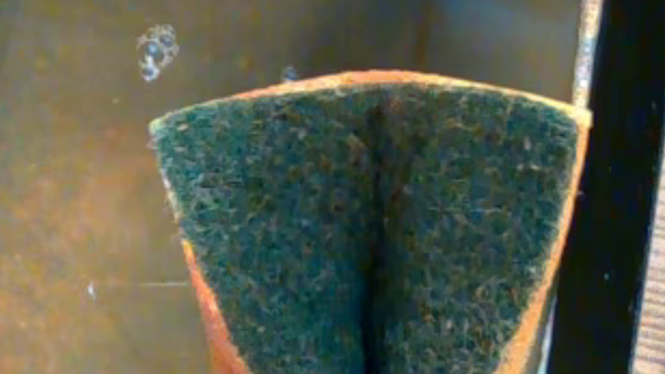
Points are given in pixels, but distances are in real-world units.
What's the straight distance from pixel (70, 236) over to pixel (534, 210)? about 14.3 cm
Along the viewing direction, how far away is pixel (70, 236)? about 19.1 cm
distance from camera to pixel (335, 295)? about 8.5 cm
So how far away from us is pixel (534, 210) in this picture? about 8.4 cm
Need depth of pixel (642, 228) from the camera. about 17.2 cm
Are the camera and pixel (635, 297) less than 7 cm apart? no
